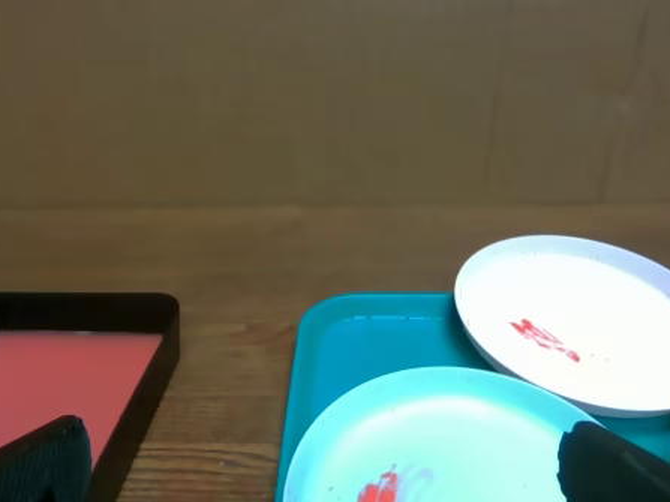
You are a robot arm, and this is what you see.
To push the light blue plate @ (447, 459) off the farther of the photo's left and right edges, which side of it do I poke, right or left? right
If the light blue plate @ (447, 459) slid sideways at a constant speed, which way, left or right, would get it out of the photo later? left
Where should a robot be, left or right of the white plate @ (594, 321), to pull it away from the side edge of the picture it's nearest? left
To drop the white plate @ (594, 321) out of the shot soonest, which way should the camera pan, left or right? left
